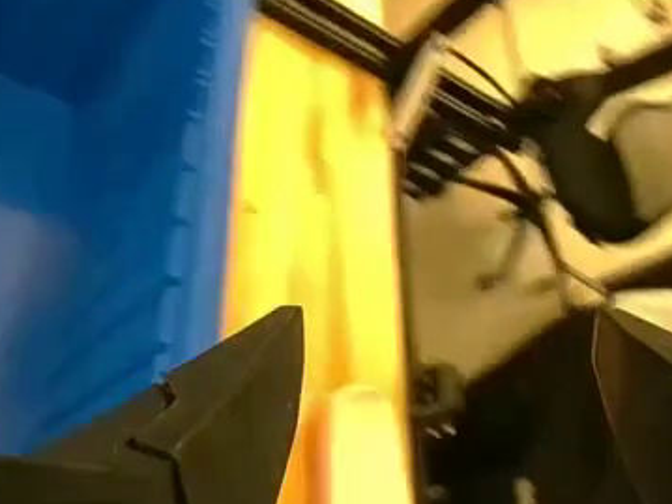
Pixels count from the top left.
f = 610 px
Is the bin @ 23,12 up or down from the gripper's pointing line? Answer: up
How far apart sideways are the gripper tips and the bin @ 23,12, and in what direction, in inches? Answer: left: 10.5 in
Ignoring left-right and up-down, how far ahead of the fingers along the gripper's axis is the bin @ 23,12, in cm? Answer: ~34.0 cm
